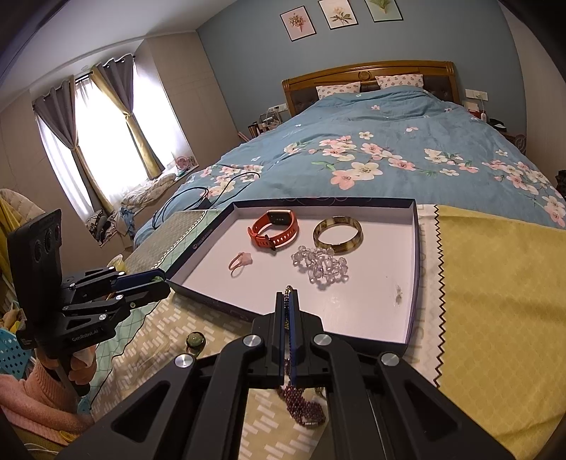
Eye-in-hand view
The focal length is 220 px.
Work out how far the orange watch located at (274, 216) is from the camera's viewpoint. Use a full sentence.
The depth of the orange watch located at (274, 216) is 31.7 cm.
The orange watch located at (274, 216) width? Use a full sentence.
The true width of the orange watch located at (274, 216) is 6.7 cm.
